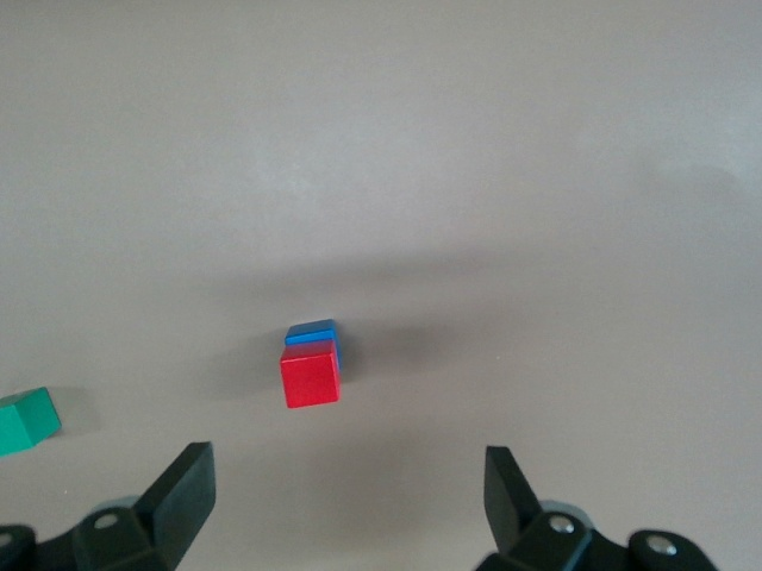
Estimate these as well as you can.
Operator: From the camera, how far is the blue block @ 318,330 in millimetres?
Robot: 482 millimetres
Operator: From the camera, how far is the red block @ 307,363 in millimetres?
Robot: 422 millimetres
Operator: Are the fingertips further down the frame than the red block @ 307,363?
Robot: yes
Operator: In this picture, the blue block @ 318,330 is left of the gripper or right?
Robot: left
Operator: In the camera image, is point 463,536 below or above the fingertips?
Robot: below
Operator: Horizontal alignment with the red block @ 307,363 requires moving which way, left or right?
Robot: left
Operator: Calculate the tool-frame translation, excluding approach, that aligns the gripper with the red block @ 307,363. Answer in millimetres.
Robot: left: 57 millimetres / down: 40 millimetres
